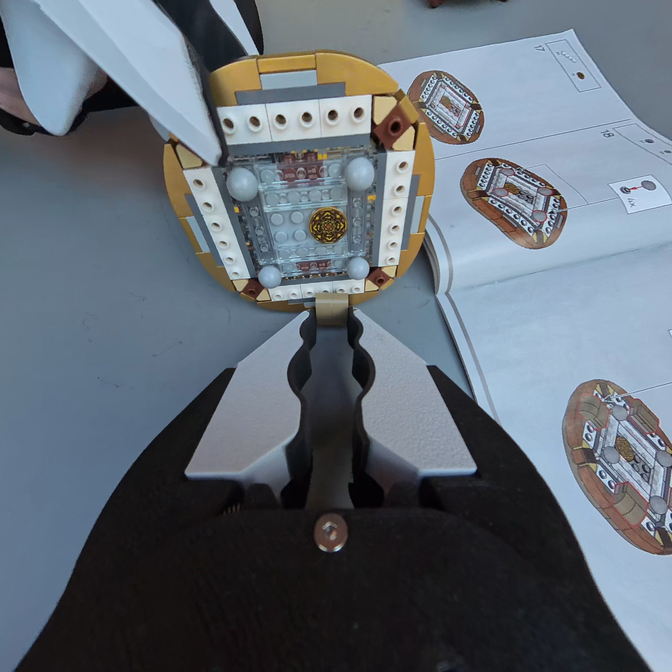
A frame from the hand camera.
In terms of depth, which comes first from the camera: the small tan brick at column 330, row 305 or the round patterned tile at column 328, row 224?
The round patterned tile.

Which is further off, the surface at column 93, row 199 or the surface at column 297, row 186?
The surface at column 93, row 199.

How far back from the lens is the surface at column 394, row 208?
11.4cm.

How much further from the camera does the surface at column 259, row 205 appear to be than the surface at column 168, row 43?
4.1cm.

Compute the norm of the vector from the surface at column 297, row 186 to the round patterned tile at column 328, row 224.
1.9cm.

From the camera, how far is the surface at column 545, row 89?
20.4cm.

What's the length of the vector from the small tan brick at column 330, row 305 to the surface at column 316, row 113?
7.6cm.

